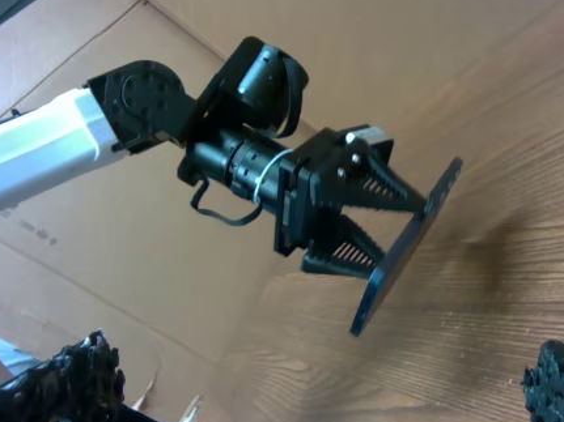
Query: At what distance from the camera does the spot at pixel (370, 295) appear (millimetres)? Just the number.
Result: 265
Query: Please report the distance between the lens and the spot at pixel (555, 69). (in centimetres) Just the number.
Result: 43.6
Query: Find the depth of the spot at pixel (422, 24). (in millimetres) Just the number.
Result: 673
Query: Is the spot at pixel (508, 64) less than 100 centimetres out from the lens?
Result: Yes
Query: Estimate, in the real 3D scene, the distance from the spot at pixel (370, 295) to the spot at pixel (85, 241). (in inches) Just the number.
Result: 33.1
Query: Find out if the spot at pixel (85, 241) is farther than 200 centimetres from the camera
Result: No
